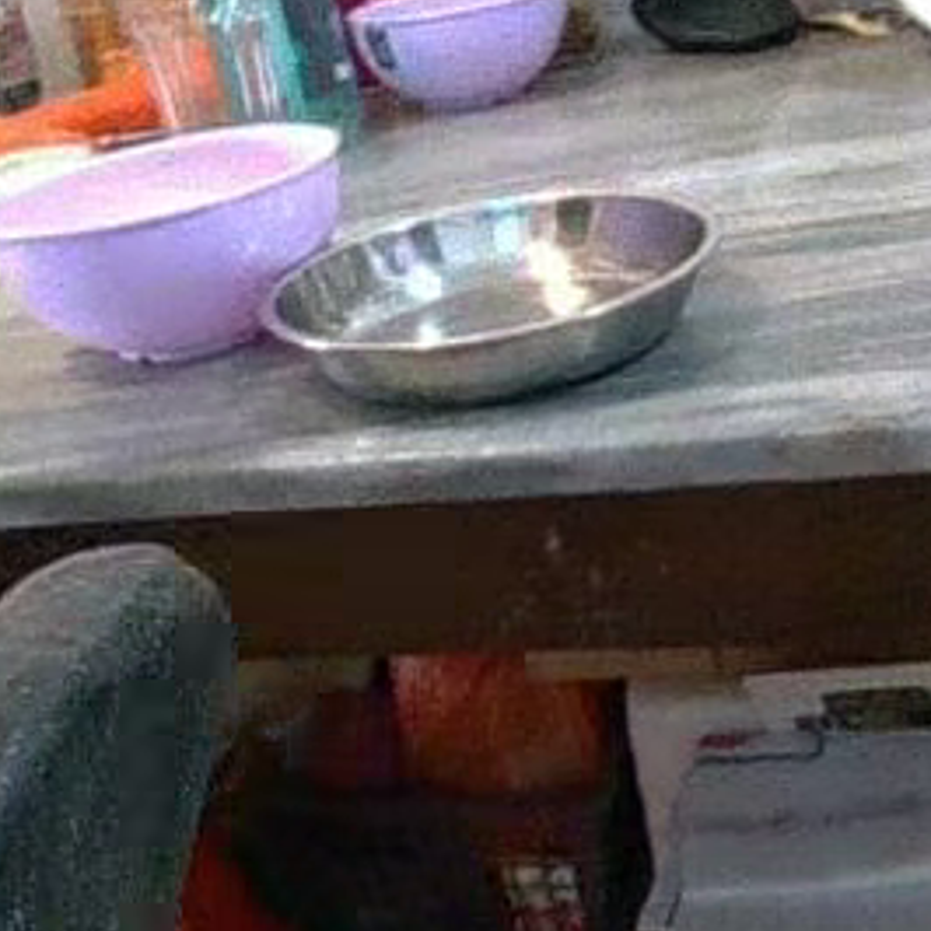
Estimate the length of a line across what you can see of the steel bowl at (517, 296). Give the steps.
Actual size ≈ 13.3 cm
Edges: (284, 343), (710, 258)
Size in the image = √((710 - 284)² + (343 - 258)²) = 434 px
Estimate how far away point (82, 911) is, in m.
0.075
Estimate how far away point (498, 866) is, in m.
1.114
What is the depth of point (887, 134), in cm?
62.9
